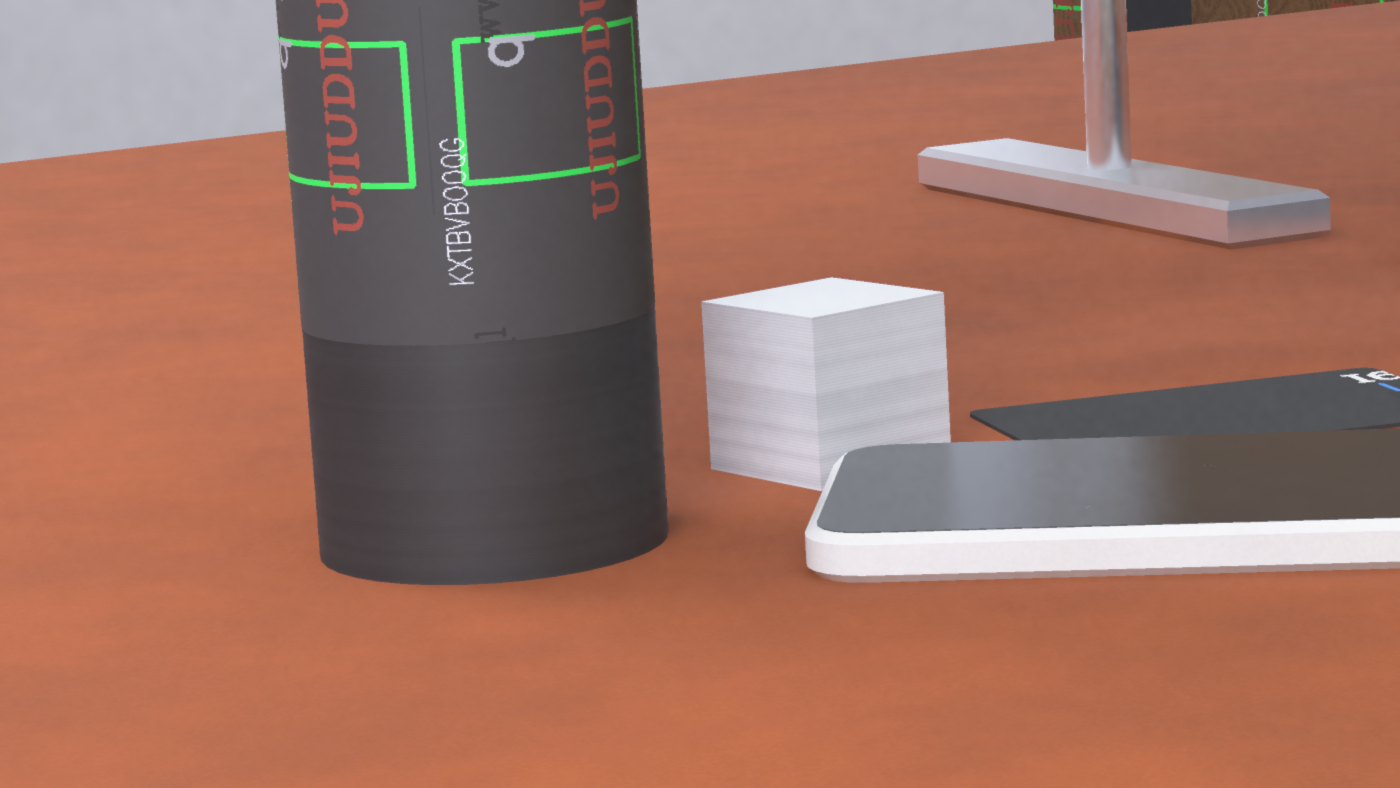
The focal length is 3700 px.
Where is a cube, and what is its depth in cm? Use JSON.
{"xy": [822, 376], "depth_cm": 65.9}
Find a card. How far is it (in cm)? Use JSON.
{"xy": [1214, 408], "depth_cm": 71.0}
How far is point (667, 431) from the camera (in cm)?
72.4
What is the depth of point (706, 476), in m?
0.680
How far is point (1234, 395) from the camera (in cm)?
72.2
